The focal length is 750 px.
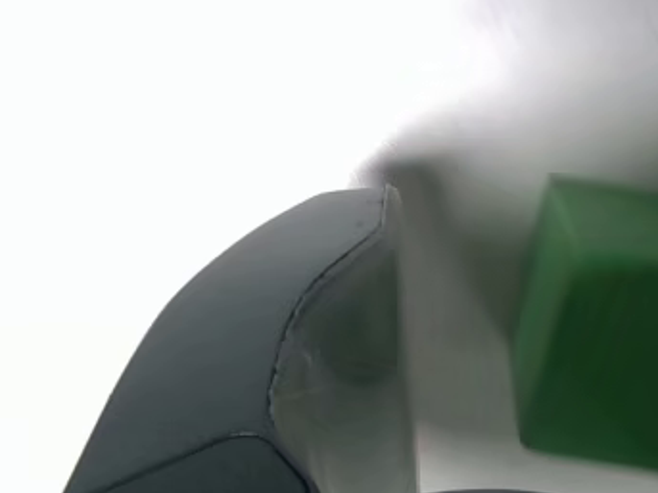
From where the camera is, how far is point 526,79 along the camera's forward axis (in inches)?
5.59

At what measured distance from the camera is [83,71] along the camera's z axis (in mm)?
156

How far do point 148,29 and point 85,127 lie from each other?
0.025 metres

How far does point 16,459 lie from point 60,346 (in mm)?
39

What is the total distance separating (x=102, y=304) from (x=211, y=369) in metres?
0.101

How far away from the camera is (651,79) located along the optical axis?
13.8 centimetres

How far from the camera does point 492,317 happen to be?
16.2 centimetres

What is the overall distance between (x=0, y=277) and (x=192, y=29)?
7.5 centimetres

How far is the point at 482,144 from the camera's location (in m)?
0.148

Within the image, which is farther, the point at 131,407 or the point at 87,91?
the point at 87,91

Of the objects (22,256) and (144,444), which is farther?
(22,256)

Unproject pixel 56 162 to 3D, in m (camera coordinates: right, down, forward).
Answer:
(-0.058, -0.018, 0.165)

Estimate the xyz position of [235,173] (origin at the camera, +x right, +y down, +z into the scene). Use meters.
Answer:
(-0.019, -0.015, 0.159)

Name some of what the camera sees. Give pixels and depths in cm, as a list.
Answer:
- green cube (657, 327): 11.2 cm

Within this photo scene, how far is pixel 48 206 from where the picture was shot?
169 mm

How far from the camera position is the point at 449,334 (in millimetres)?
165

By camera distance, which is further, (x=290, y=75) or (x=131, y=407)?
(x=290, y=75)

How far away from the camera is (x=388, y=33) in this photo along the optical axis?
0.470 feet
